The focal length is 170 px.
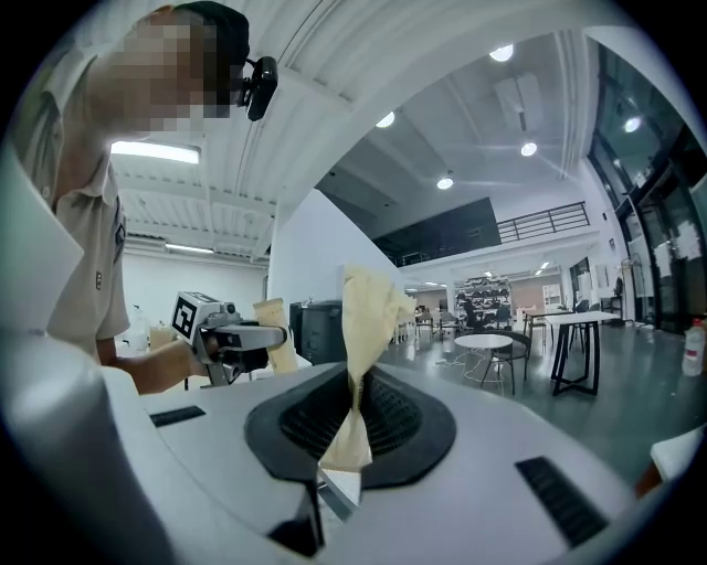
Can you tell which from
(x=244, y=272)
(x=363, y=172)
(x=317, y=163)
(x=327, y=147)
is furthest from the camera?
(x=363, y=172)

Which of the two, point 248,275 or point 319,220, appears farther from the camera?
point 248,275

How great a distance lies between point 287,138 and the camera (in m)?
1.312

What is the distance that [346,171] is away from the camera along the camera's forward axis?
5668 mm

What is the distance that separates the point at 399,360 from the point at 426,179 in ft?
22.363

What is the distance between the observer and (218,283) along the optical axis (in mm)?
4107

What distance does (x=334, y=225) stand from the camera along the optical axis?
3812mm

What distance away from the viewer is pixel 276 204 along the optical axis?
2.450 meters

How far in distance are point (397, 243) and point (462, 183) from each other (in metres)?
4.584

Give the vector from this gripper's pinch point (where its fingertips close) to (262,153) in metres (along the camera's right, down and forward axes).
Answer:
(-1.053, -1.466, 1.344)

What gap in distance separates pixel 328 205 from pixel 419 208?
4.934 metres

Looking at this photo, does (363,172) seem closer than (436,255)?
Yes

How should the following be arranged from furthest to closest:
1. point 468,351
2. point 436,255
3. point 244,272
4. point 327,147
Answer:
point 436,255
point 244,272
point 468,351
point 327,147

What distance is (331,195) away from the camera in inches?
276.04

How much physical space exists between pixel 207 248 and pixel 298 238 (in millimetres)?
2597

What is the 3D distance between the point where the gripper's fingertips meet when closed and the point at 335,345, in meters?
1.883

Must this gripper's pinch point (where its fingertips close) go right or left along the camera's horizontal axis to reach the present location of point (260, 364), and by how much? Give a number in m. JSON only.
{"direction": "left", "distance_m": 0.157}

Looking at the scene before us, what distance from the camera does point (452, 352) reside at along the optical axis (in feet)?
10.000

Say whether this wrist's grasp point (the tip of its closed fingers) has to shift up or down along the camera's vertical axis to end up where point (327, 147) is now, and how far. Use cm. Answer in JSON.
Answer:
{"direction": "up", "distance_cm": 125.0}

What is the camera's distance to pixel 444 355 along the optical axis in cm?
291.1

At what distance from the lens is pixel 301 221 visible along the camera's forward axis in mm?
3139

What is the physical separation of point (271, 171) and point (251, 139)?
1.692 feet

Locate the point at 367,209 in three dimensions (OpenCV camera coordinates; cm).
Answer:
(53.3, -364.2, 816.9)

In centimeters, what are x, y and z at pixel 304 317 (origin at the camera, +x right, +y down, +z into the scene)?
(-67.7, 48.6, 205.6)

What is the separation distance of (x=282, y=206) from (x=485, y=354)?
4341 mm

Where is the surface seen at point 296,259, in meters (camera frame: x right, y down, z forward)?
(-1.112, -0.365, 2.950)

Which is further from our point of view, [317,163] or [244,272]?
[244,272]
